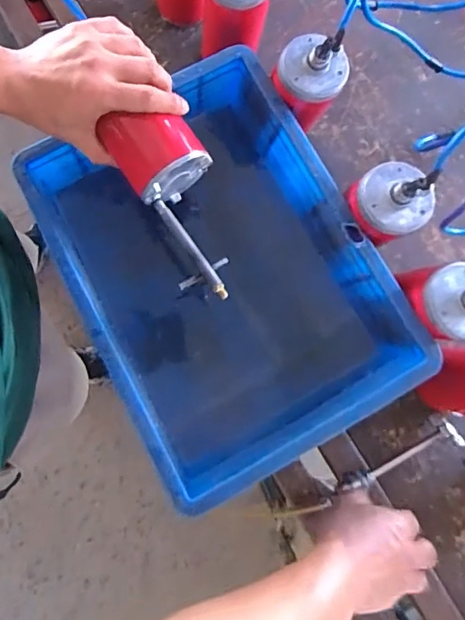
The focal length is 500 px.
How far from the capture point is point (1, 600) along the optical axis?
4.110 ft

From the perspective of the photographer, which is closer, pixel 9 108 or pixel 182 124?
pixel 9 108

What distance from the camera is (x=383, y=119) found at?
0.69m

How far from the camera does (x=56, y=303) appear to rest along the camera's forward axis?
4.336 feet

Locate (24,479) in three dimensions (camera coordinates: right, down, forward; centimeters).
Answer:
(-54.6, 41.2, 134.5)

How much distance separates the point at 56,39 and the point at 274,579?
0.51 meters

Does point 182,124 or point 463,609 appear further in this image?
point 463,609

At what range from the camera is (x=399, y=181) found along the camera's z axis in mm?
499

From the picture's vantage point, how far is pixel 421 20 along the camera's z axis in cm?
70.1

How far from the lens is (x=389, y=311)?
21.59 inches

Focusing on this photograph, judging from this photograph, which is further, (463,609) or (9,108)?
(463,609)

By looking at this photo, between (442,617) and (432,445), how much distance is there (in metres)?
0.18

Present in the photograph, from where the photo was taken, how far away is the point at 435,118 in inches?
27.47

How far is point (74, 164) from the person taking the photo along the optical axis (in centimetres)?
54.5

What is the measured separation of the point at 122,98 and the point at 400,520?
0.50m

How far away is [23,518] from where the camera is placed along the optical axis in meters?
1.34

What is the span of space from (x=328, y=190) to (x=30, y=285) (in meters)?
0.36

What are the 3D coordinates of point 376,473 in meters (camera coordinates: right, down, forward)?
(0.162, 0.176, 0.660)

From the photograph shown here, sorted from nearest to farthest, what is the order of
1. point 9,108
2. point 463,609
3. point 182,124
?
point 9,108 → point 182,124 → point 463,609

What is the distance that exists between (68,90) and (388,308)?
1.267ft

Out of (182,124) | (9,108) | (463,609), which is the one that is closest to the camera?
(9,108)

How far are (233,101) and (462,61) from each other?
381mm

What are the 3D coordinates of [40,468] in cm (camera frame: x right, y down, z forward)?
(-50.1, 38.2, 133.5)
